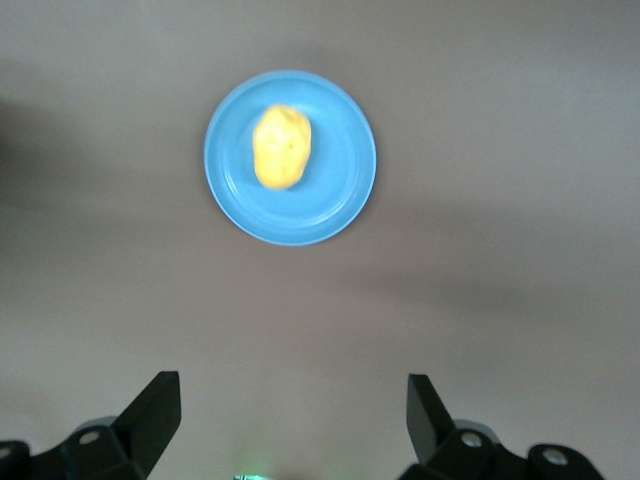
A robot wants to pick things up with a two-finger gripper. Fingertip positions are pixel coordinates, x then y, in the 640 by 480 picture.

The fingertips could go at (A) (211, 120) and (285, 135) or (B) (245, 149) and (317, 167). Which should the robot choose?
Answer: B

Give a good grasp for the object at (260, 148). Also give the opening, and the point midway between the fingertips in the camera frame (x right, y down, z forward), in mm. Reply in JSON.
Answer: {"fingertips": [[247, 148], [319, 149]], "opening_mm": 81, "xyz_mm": [-44, -104, 436]}

